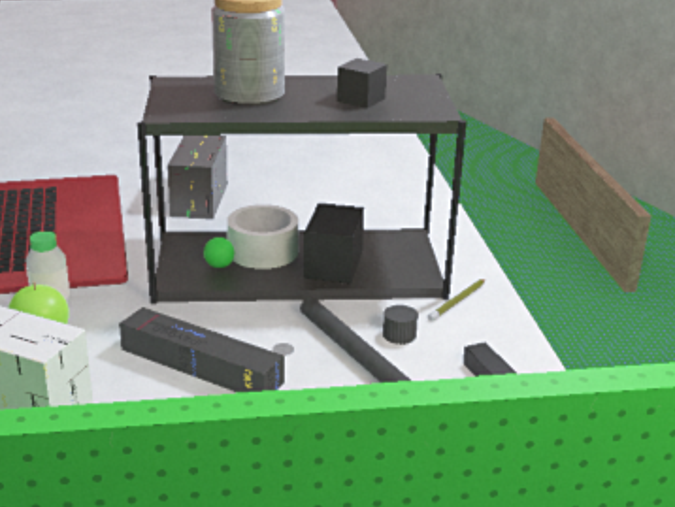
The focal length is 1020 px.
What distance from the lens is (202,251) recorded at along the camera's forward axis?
4.495 feet

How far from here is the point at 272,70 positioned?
1.212 meters

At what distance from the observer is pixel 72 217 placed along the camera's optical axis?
1458 mm

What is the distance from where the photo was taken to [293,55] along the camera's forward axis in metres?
2.210

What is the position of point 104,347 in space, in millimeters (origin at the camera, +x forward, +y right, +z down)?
(1183, -273, 110)

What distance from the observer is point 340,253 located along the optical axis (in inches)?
50.63

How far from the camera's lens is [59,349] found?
0.906 metres

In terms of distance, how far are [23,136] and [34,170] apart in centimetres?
15.7

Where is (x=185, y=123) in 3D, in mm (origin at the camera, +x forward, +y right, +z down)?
(1171, -174, -149)

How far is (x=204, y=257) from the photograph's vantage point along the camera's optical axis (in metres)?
1.356

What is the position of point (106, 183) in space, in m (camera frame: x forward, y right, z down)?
(1.566, -0.356, -0.108)

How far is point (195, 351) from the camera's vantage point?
111.8 cm

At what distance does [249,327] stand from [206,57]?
1.092 metres

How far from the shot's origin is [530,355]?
119.7cm

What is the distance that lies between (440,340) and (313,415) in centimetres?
75.3
